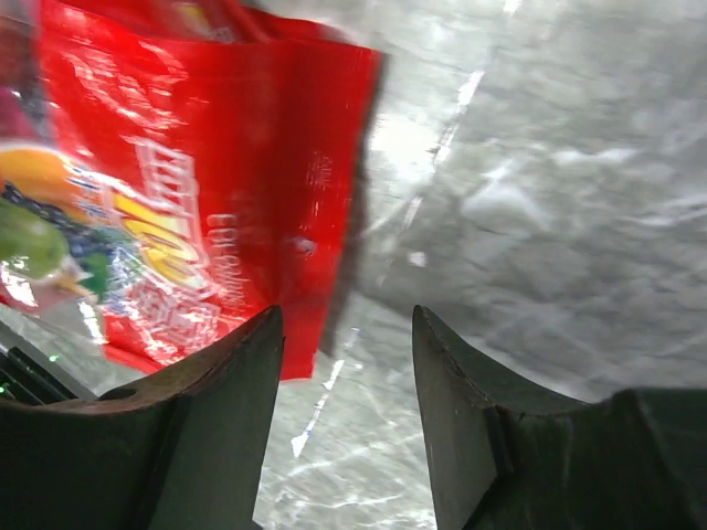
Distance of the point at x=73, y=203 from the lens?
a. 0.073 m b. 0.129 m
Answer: b
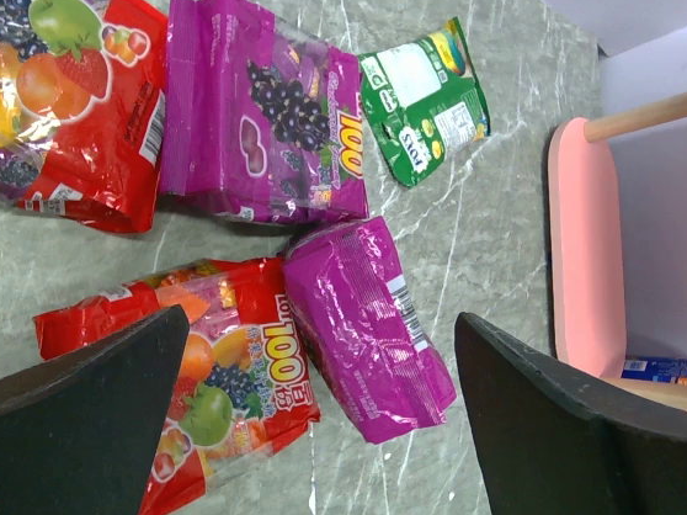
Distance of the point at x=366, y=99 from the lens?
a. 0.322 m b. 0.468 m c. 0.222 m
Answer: b
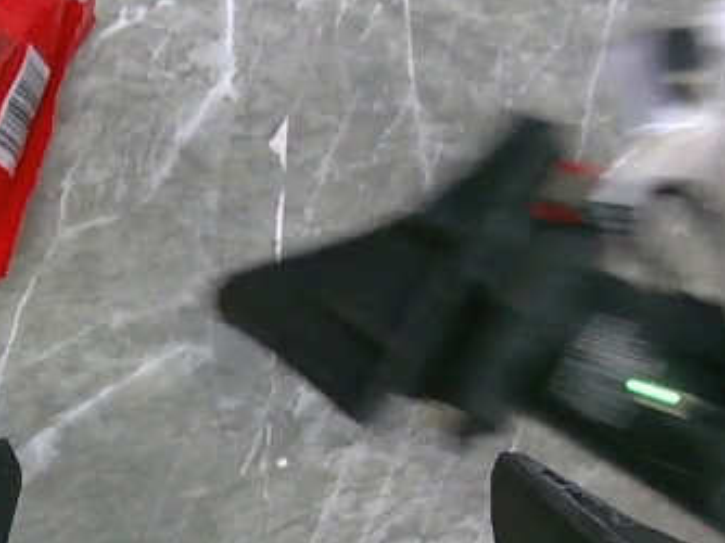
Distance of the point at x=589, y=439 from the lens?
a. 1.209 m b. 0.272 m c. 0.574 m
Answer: b
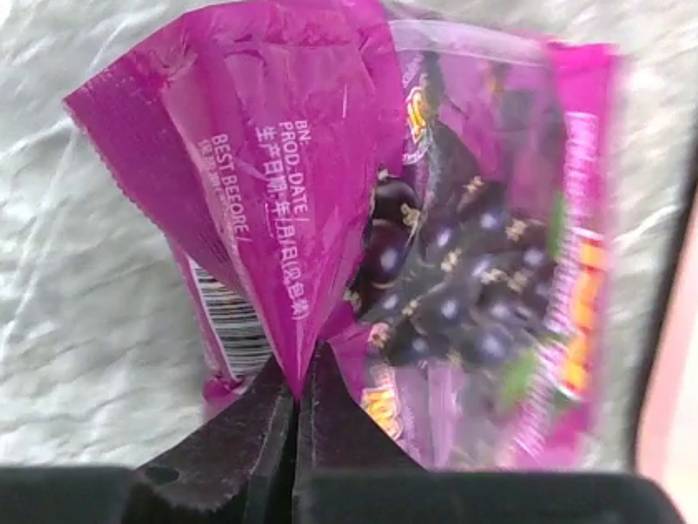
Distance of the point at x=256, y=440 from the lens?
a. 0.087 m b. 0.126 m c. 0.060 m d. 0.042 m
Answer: a
